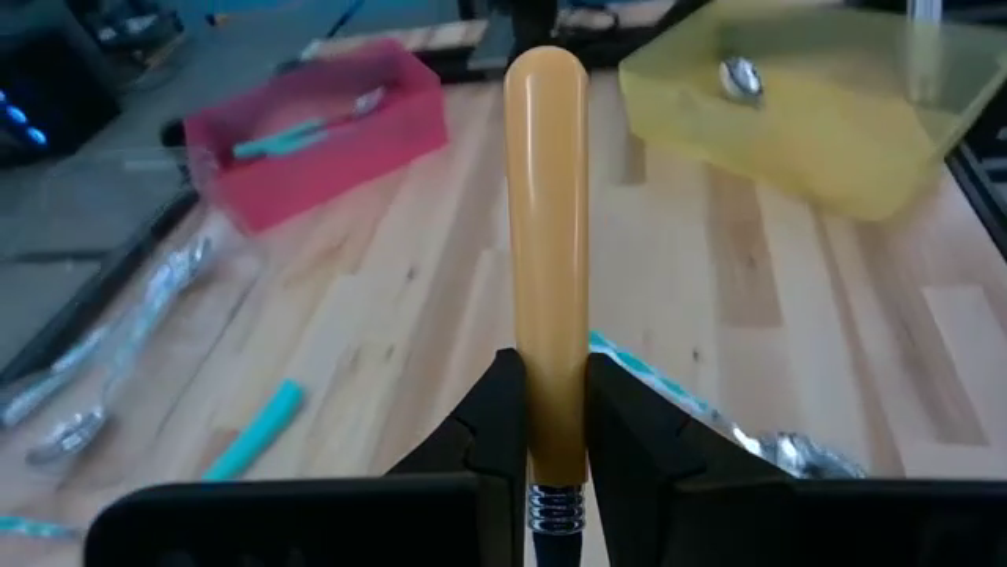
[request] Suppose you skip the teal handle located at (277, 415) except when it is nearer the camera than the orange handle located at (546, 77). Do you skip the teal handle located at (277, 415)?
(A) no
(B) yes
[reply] (B)
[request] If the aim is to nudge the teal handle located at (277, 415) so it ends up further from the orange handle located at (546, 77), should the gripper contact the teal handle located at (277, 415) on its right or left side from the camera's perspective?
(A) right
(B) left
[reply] (A)
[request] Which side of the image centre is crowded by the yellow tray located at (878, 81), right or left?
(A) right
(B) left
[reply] (A)
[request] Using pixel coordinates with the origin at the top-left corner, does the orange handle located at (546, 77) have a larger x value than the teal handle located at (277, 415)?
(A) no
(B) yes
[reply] (B)
